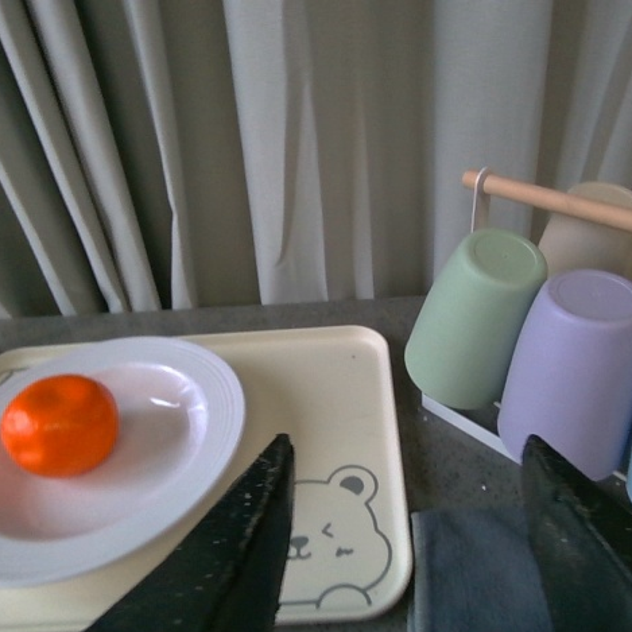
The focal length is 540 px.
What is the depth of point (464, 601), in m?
0.293
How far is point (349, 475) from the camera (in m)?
0.382
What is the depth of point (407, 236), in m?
0.543
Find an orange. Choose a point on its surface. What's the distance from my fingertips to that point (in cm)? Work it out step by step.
Where the fingertips would meet: pixel (403, 450), depth ≈ 10.0 cm
Orange: pixel (59, 423), depth ≈ 36.4 cm
Forward = object depth - fingertip depth = 36.4 - 10.0 = 26.4 cm
Right of the fingertips ≈ -21.4 cm
Down from the fingertips ≈ 4.2 cm
Distance = sqrt(forward^2 + right^2 + down^2) = sqrt(26.4^2 + (-21.4)^2 + 4.2^2) = 34.2 cm
